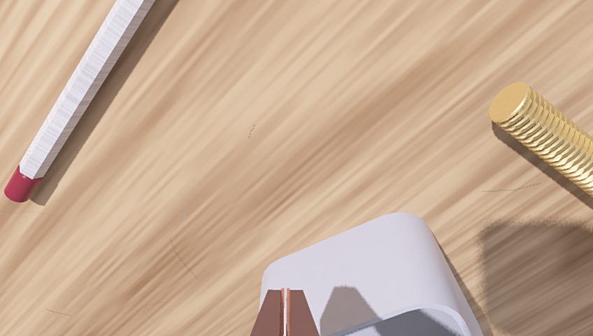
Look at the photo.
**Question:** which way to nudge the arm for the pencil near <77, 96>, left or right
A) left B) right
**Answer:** A)

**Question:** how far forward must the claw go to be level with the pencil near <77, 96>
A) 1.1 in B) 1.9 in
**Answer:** B)

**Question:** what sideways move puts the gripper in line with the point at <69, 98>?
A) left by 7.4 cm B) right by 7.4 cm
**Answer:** A)

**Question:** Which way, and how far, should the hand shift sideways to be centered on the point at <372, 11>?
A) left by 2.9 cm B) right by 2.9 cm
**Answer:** B)

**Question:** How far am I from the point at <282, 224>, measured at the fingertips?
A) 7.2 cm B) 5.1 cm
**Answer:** A)

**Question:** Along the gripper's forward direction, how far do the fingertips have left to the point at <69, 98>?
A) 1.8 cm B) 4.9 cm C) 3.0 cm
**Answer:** B)

